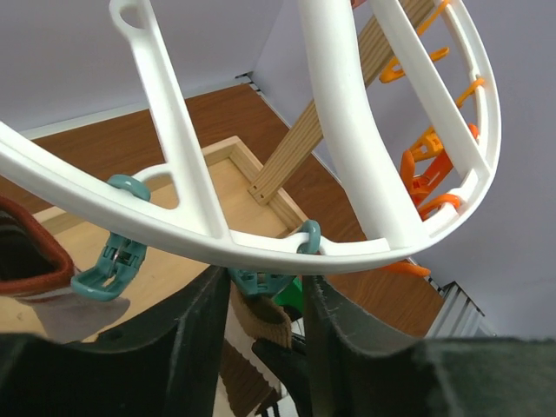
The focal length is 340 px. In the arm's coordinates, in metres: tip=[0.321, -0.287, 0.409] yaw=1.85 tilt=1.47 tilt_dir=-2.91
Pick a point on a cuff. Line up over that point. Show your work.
Cuff: pixel (261, 326)
Where the gripper would land: (264, 267)
Gap right in the picture: about 0.009 m
Gap up in the picture: about -0.017 m
Picture right, in the arm's axes = (cos(yaw), sin(yaw)) = (cos(1.85), sin(1.85)) = (-0.276, 0.961)
Picture up, in the arm's axes = (-sin(yaw), cos(yaw)) = (-0.961, -0.276)
Move = gap right * picture right + gap up * picture up = 0.009 * (-0.276, 0.961) + (-0.017) * (-0.961, -0.276) = (0.014, 0.013) m
New position = tip + move = (0.321, -0.287) + (0.014, 0.013) = (0.335, -0.274) m
Distance to move = sqrt(0.014^2 + 0.013^2) = 0.019 m
Lined up before moving (within 0.02 m)? 0.019 < 0.02, so yes
